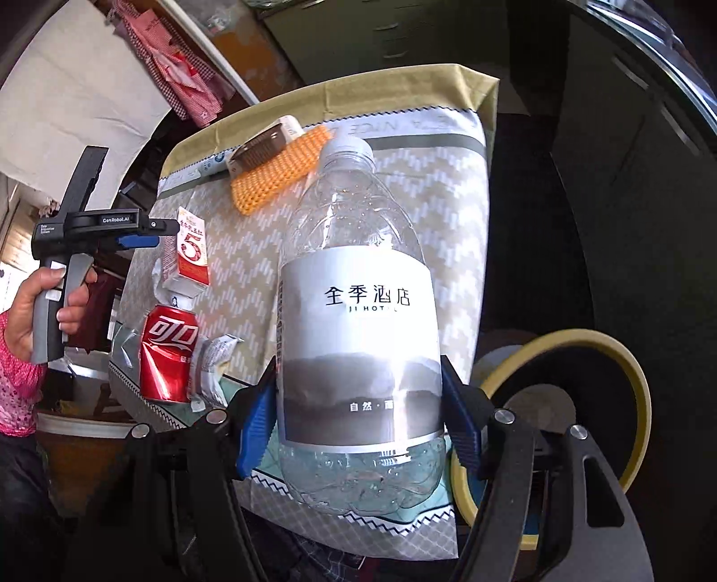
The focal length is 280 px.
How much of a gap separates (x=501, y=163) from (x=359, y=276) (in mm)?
1167

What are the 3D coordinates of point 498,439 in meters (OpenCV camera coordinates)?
(0.043, 0.043, 0.067)

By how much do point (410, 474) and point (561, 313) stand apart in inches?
34.72

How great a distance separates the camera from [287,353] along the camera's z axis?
0.098 metres

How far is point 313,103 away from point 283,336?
0.387m

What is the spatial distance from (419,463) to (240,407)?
66 millimetres

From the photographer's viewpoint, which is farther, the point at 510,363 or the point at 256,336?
the point at 256,336

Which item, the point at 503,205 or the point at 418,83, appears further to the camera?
the point at 503,205

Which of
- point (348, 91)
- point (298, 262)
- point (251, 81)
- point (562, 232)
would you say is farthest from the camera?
point (251, 81)

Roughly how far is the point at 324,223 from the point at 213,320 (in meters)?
0.241

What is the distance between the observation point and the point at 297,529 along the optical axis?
18.8 centimetres

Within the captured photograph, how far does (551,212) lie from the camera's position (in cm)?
79.1

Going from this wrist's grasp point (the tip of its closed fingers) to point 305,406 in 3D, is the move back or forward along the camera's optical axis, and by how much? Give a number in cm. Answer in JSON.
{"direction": "back", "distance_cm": 4.2}

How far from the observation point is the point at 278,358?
0.336 ft

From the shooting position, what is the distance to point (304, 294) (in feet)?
0.323

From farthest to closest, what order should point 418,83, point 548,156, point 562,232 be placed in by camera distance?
point 548,156, point 562,232, point 418,83

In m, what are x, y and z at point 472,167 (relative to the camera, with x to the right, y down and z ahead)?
(0.117, -0.129, 0.240)

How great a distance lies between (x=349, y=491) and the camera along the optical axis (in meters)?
0.082

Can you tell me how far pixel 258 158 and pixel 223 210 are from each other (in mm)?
104

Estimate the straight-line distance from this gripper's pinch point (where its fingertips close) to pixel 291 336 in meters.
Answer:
0.045

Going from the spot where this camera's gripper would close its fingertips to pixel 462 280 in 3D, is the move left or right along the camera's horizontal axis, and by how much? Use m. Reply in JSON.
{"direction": "right", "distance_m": 0.085}

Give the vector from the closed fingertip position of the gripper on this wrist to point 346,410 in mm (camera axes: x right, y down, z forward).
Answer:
(-4, 0, -47)

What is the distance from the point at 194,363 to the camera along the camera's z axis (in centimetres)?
23.5

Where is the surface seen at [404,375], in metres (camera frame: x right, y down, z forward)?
(0.016, 0.027, 0.089)

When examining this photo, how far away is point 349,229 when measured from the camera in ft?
0.358

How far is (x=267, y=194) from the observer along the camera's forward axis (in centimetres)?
28.8
